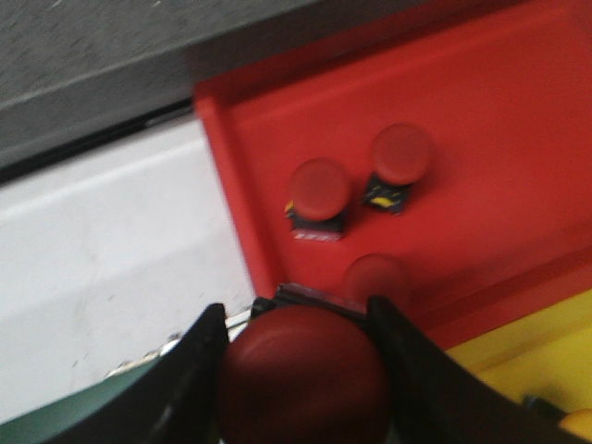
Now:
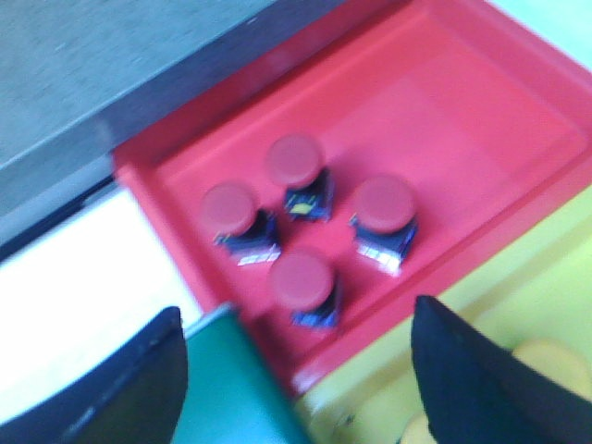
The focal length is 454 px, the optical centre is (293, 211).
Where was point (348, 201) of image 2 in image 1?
[424, 200]
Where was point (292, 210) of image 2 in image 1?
[372, 200]
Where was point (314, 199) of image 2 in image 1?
[399, 196]
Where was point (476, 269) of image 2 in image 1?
[544, 312]
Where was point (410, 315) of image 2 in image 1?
[467, 341]
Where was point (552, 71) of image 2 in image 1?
out of view
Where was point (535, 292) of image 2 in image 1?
[585, 343]
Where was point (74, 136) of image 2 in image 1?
[170, 62]
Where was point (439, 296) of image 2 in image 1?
[501, 329]
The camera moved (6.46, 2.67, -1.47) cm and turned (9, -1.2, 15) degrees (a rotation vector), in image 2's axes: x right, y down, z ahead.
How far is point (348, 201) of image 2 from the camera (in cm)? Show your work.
In image 1: (424, 200)
Lens distortion: small
With the camera's turn undone = (424, 200) rotated by (-9, 1.2, -15) degrees = (437, 236)
Shift in x = 437 - 348 = 89 px
Pixels from centre = 437 - 293 = 144 px
Depth = (focal length * move right - pixels from centre * move ahead) / shift = (454 * 6.46 - 144 * (-1.47)) / 89 = (2932.84 - (-211.68)) / 89 = 3144.52 / 89 = 35.3 cm
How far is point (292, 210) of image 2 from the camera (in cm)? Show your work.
In image 1: (372, 200)
Lens distortion: small
With the camera's turn undone = (372, 200) rotated by (-9, 1.2, -15) degrees = (386, 249)
Shift in x = 386 - 292 = 94 px
Pixels from centre = 386 - 293 = 93 px
Depth = (focal length * move right - pixels from centre * move ahead) / shift = (454 * 6.46 - 93 * (-1.47)) / 94 = (2932.84 - (-136.71)) / 94 = 3069.55 / 94 = 32.7 cm
